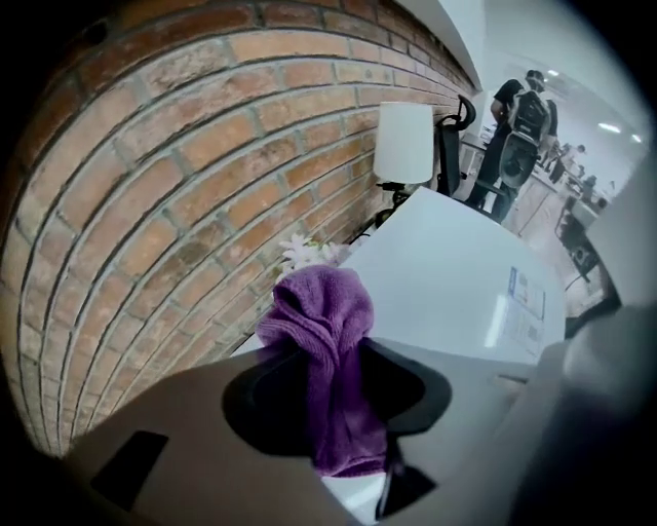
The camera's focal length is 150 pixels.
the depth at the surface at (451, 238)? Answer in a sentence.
The camera sees the surface at (451, 238) at a depth of 0.164 meters.
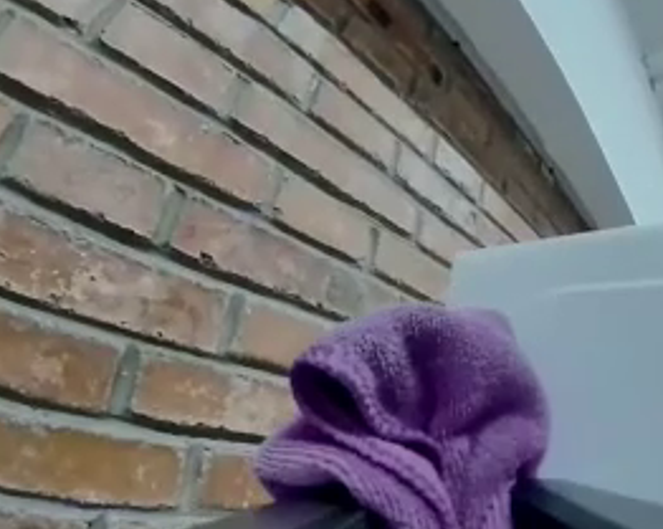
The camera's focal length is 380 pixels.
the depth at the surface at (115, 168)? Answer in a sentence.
The camera sees the surface at (115, 168) at a depth of 0.267 meters.
